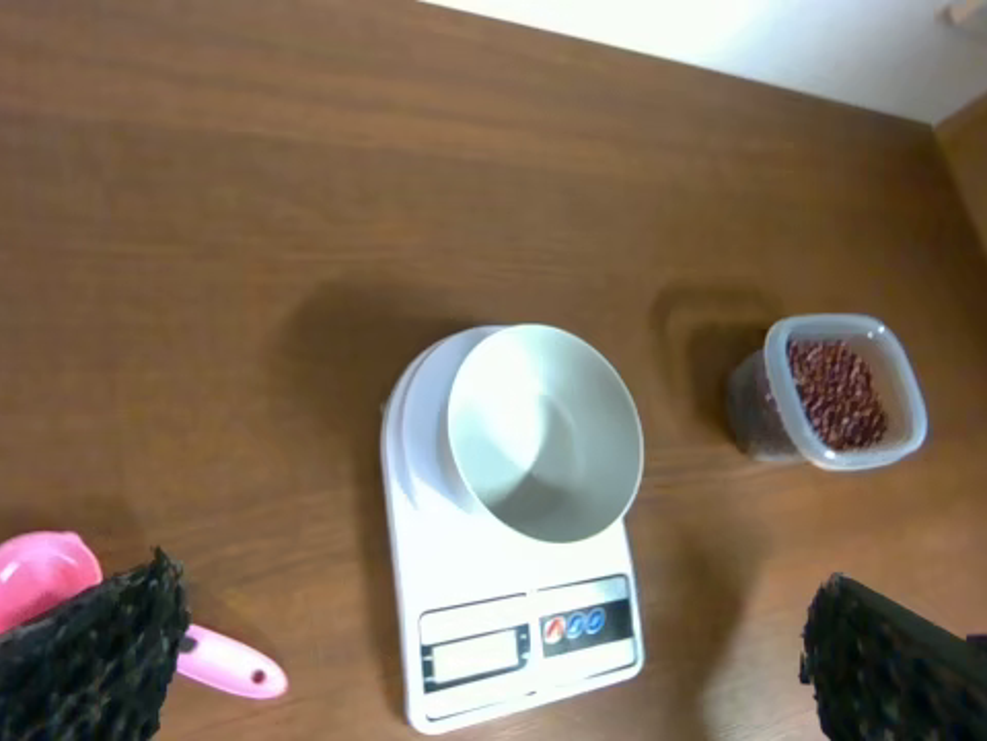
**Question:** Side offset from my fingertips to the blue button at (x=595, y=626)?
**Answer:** About 5.4 cm right.

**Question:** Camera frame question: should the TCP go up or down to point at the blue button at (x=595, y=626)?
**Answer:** Looks like down.

